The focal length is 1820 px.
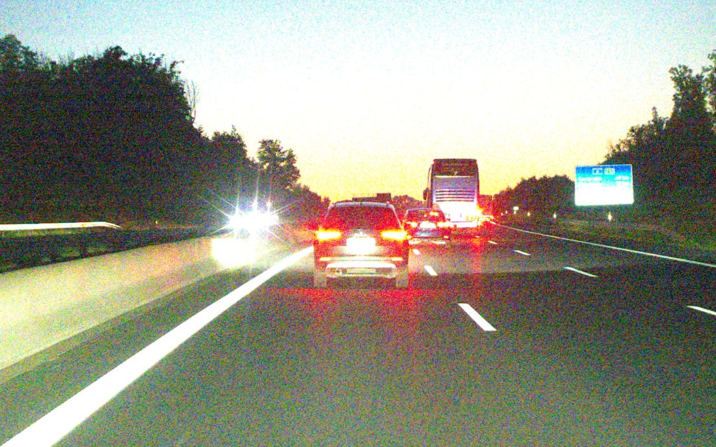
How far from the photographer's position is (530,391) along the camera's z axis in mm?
15120

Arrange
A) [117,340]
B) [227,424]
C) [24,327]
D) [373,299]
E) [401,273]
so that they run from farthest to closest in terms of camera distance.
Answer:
[401,273], [373,299], [117,340], [24,327], [227,424]

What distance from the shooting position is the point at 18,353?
16744 millimetres

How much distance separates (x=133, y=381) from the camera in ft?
51.7

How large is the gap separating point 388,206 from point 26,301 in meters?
14.3

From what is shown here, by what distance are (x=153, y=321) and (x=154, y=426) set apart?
11.2 metres

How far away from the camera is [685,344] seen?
20.5 meters

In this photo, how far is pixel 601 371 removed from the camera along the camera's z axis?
1710 cm

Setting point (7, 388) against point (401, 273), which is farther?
point (401, 273)

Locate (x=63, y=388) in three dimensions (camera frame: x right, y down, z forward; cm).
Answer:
(-246, 137, 1518)

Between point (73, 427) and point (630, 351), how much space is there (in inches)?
341

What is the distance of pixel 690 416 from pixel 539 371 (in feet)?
11.7

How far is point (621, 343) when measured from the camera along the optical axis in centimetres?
2027

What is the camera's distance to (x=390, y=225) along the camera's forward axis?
31.7m

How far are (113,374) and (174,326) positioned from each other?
6137 millimetres

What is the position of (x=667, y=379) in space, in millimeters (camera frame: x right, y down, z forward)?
(2788, 1398, 16365)

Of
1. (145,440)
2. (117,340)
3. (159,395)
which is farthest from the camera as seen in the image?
(117,340)

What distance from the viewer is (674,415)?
13.7 meters

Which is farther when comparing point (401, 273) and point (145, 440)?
point (401, 273)

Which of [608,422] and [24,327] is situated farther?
[24,327]

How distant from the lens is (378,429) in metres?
12.6

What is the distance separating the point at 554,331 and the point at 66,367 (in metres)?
7.58

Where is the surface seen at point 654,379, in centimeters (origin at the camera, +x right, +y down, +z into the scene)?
(269, 141, 1651)
